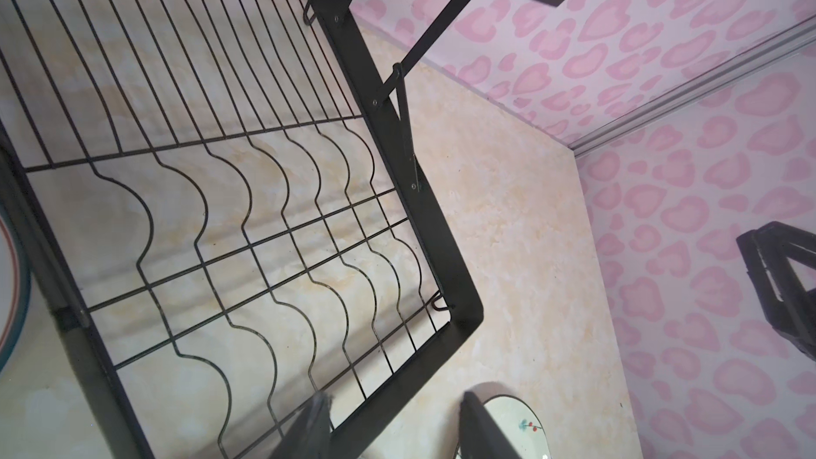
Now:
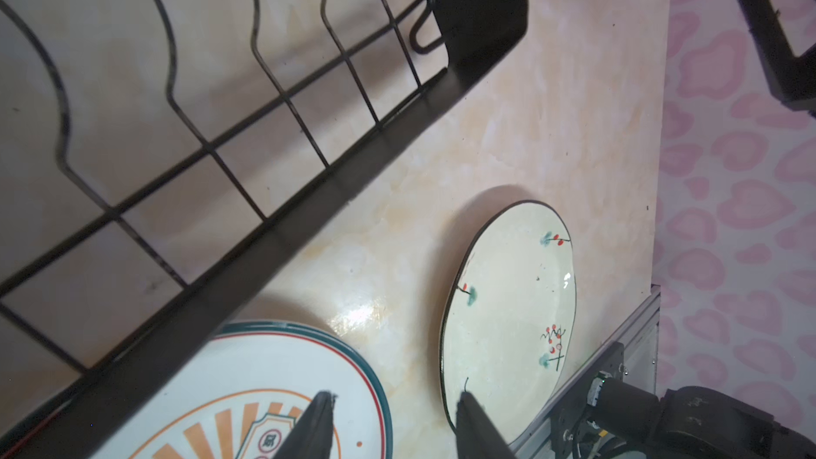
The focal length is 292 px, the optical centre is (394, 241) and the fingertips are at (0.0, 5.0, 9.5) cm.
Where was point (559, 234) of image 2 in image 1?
[533, 421]
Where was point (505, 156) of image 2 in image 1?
[488, 362]
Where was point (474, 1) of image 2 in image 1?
[460, 298]
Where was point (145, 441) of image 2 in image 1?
out of view
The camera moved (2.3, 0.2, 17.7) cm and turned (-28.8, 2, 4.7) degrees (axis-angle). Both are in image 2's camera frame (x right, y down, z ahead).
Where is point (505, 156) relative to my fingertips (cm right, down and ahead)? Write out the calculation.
In image 1: (488, 362)
Lens distortion: small, but non-square pixels can throw off triangulation
Depth by eye ≈ 24.9 cm
Right of the camera ≈ 9.5 cm
Down from the camera ≈ -6.8 cm
From the fingertips = (right, down, depth) − fingertips = (9.5, -6.8, 24.9) − (0.0, 5.0, 9.5) = (9.5, -11.8, 15.4) cm
Between the fingers? no
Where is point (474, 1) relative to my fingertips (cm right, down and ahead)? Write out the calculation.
In image 1: (460, 298)
Lens distortion: small, but non-square pixels can throw off triangulation
Depth by eye ≈ 14.6 cm
Right of the camera ≈ 4.0 cm
Down from the camera ≈ -11.3 cm
From the fingertips = (right, down, depth) − fingertips = (4.0, -11.3, 14.6) − (0.0, 5.0, 9.5) = (4.0, -16.3, 5.1) cm
Between the fingers? no
